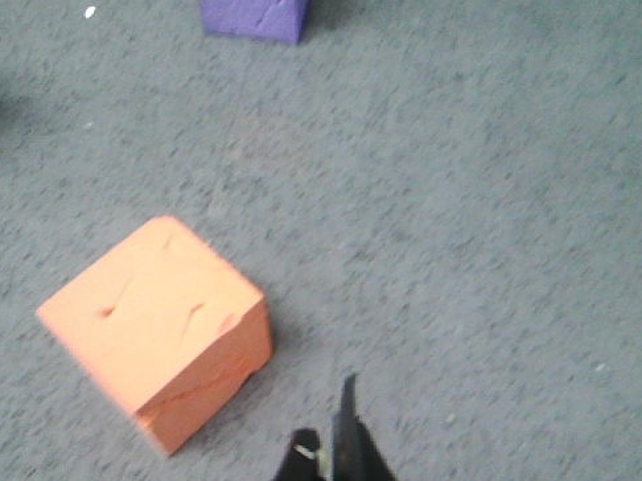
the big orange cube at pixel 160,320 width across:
80 mm
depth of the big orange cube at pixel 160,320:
243 mm
